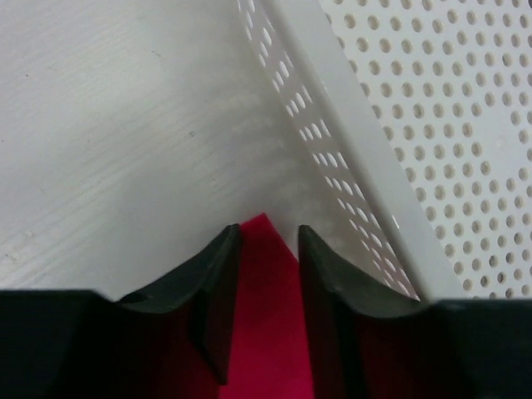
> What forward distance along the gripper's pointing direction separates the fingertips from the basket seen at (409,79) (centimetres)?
7.2
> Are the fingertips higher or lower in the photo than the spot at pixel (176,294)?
higher
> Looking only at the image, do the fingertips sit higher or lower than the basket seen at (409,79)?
lower
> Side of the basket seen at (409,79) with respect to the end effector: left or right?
right
